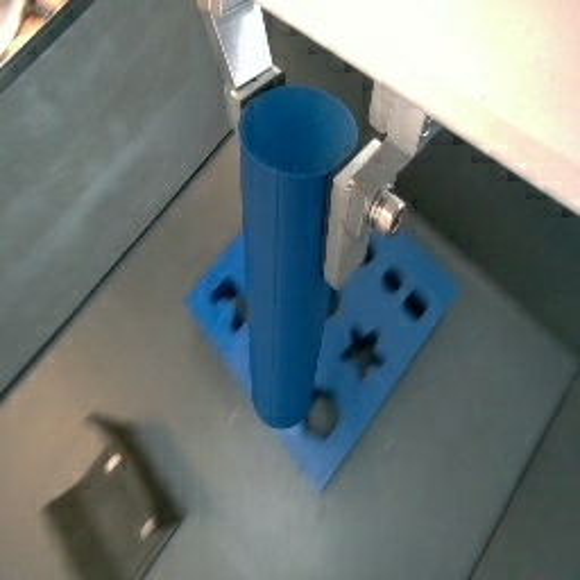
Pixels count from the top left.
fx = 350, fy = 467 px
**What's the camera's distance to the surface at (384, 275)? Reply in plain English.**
The surface at (384, 275) is at a depth of 414 mm.

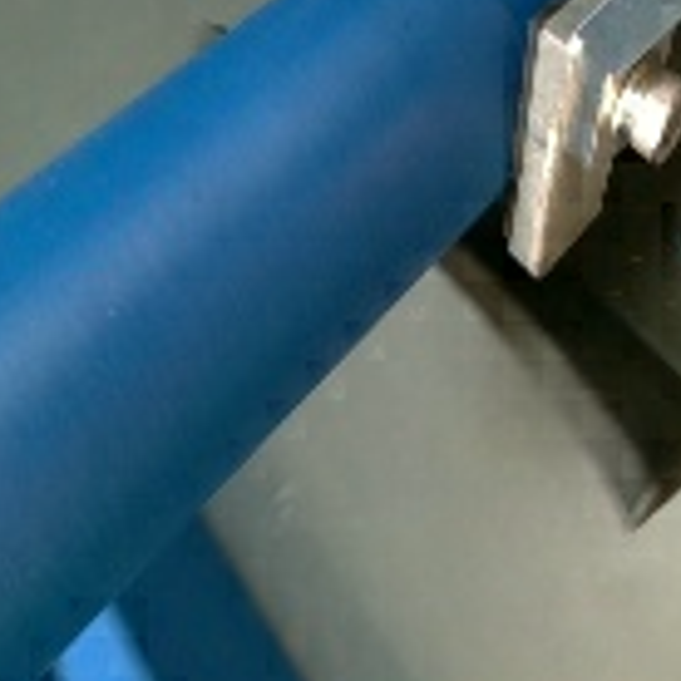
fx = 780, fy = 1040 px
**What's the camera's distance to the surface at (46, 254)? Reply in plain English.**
The surface at (46, 254) is at a depth of 99 mm.

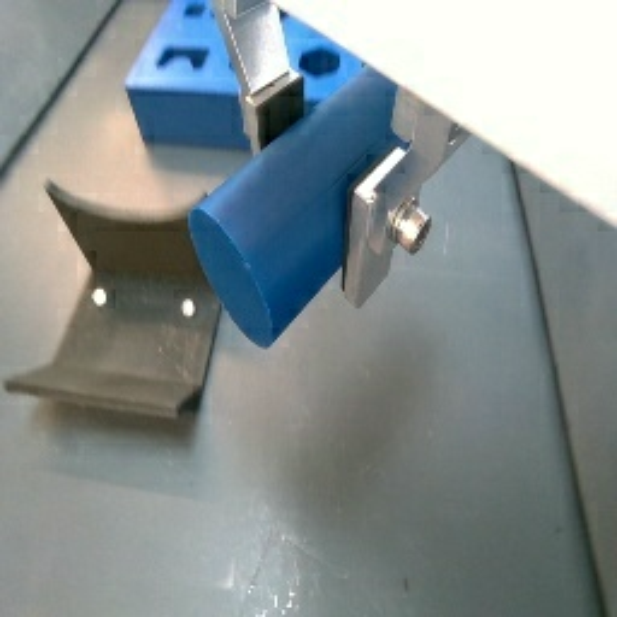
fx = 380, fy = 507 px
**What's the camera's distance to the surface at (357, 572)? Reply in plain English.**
The surface at (357, 572) is at a depth of 219 mm.

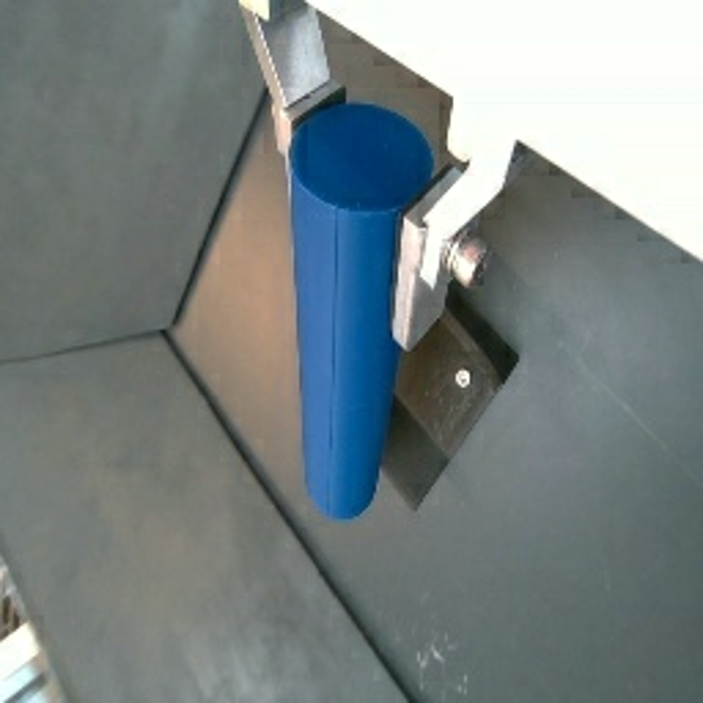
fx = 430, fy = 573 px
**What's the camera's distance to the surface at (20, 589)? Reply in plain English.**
The surface at (20, 589) is at a depth of 379 mm.

